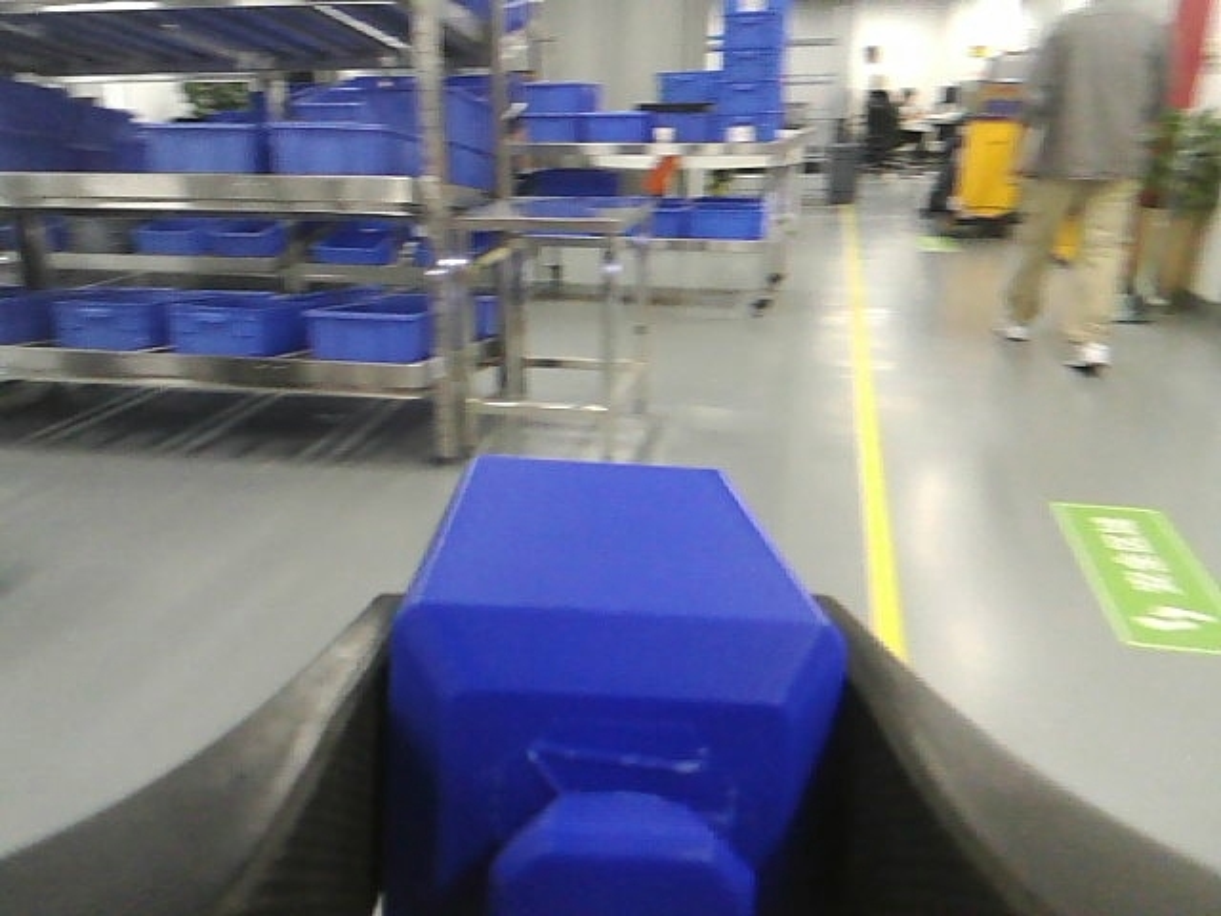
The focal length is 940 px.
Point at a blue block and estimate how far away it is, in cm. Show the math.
Position in the image: (603, 853)
Edge pixels: (502, 853), (733, 853)
Apparent size = 733 − 502 = 231 px
Real size ≈ 2.0 cm
Distance from the camera = focal length × real size ÷ apparent size = 940 × 2.0 ÷ 231 = 8.1 cm
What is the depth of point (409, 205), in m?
2.66
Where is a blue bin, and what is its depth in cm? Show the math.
Position in the image: (388, 329)
Edge pixels: (308, 329), (430, 329)
Apparent size = 430 − 308 = 122 px
Real size ≈ 36.8 cm
Distance from the camera = focal length × real size ÷ apparent size = 940 × 36.8 ÷ 122 = 283.5 cm
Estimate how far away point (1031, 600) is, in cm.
215.1
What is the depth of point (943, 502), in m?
2.66
